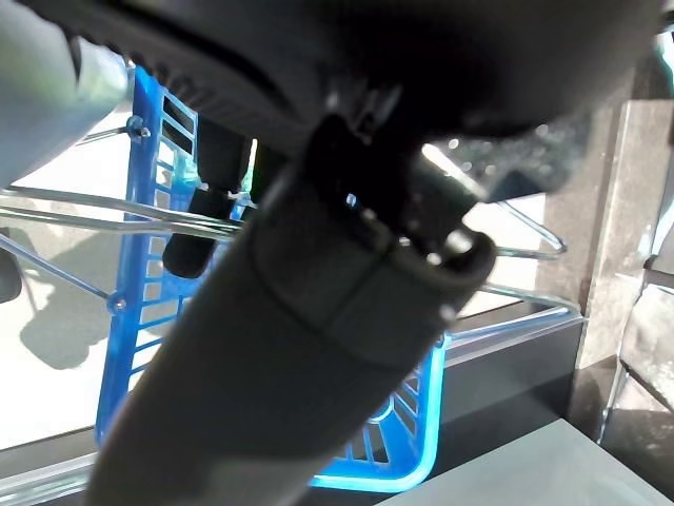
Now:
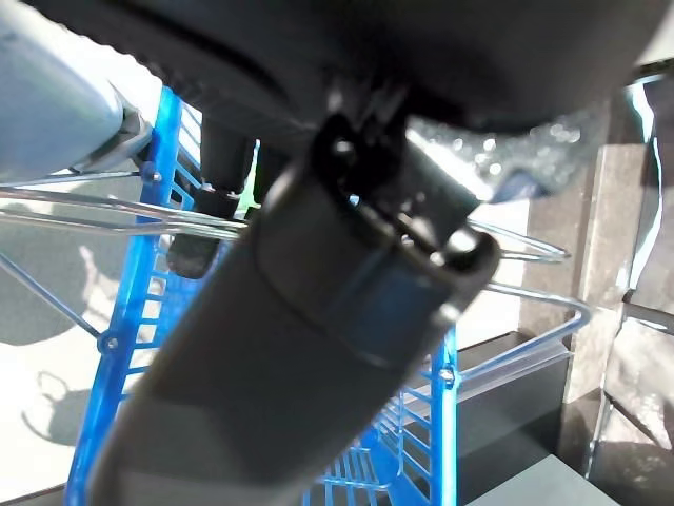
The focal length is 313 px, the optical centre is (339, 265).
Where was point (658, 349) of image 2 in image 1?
out of view
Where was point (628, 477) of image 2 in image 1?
[641, 444]
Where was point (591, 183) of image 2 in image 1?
[613, 143]
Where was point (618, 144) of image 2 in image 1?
[644, 100]
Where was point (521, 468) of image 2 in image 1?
[529, 430]
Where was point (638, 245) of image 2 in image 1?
[664, 208]
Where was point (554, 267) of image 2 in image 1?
[571, 231]
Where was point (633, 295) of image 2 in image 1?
[655, 261]
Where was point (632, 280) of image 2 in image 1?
[655, 246]
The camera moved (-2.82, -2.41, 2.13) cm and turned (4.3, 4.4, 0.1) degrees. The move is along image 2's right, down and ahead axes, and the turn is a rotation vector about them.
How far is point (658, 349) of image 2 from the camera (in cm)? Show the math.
In image 1: out of view, so can't triangulate
Estimated depth: about 69.9 cm
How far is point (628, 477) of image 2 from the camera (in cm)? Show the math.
In image 1: (641, 444)
Lens distortion: too large to triangulate
Estimated depth: about 74.3 cm
